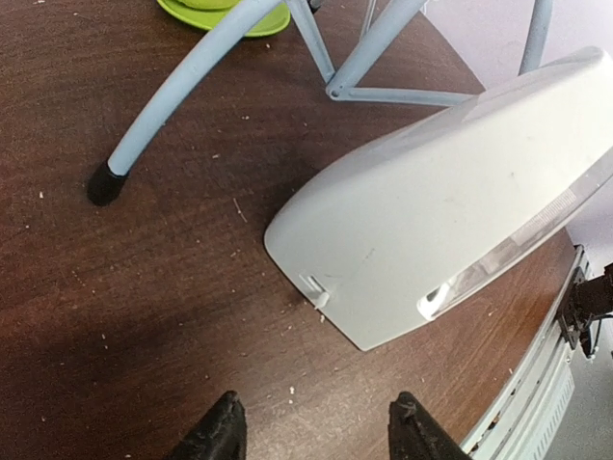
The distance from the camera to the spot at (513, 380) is 0.27 m.
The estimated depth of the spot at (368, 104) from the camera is 0.33 m.
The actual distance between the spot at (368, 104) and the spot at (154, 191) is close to 0.24 m.
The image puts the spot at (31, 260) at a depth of 0.14 m.
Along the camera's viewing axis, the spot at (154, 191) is 0.19 m out.
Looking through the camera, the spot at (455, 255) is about 0.13 m away.
